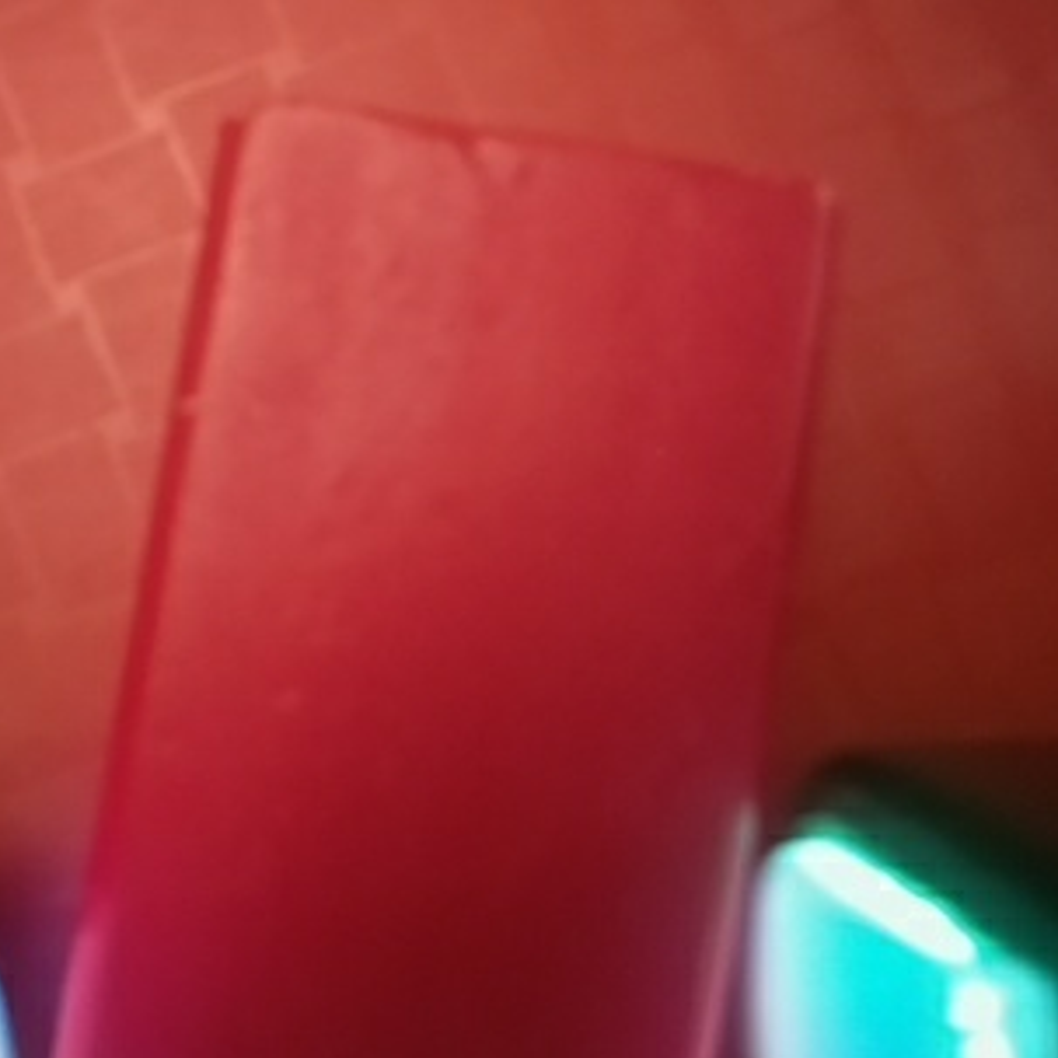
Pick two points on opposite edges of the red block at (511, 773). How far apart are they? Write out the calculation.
True span ≈ 2.8 cm
Opposite edges: (121, 708), (751, 813)
Span in the image = sqrt((751 - 121)^2 + (813 - 708)^2) = 639 px
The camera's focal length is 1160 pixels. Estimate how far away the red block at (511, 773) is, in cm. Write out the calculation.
Distance = focal length * true span / span in the image = 1160 * 2.8 / 639 = 5.1 cm
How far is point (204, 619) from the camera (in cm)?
5.1
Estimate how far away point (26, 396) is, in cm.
6.7
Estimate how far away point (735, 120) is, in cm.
6.6
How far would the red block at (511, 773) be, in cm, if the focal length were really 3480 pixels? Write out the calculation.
Distance = focal length * true span / span in the image = 3480 * 2.8 / 639 = 15.2 cm
